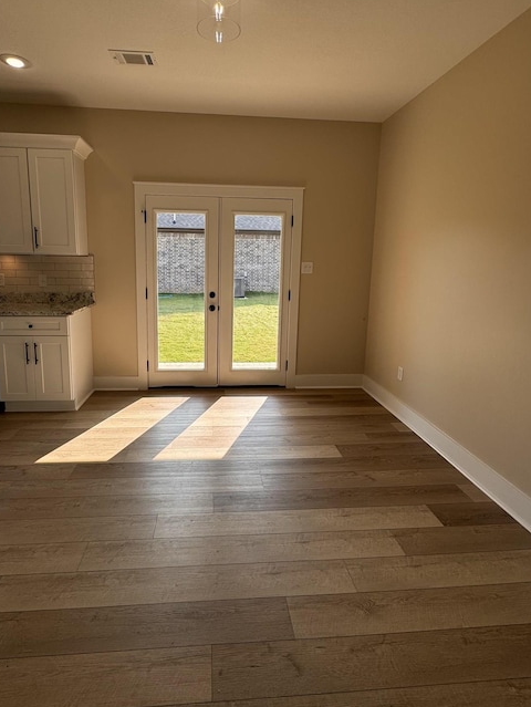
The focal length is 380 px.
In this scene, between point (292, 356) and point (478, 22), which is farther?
point (292, 356)

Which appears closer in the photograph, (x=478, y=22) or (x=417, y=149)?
(x=478, y=22)

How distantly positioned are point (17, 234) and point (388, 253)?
138 inches

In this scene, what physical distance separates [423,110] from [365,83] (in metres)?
0.54

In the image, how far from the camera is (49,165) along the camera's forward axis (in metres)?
3.07

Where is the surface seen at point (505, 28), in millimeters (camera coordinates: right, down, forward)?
(1414, -1938, 2173)

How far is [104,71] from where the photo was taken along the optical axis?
2.62 m

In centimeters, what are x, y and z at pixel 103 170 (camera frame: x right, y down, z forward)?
(-160, -180, 347)

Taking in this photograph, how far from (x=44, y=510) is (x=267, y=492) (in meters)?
1.28

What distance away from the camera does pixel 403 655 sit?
1.56 metres

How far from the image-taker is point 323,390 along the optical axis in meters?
4.32

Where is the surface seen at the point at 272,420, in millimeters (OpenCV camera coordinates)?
(46, 569, 3438)

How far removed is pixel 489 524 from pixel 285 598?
1.27m

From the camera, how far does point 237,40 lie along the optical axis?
2.24 m

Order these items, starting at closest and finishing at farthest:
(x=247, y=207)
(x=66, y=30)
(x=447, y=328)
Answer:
(x=66, y=30) < (x=447, y=328) < (x=247, y=207)

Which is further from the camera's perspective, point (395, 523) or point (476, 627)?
point (395, 523)

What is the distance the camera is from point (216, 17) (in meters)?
1.85

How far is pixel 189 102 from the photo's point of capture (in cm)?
322

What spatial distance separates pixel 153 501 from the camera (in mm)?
2280

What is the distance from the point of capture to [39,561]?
6.01 feet

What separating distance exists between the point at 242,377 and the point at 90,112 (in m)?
3.07

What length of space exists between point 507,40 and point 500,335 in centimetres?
175

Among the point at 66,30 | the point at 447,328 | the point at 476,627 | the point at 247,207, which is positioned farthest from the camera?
the point at 247,207
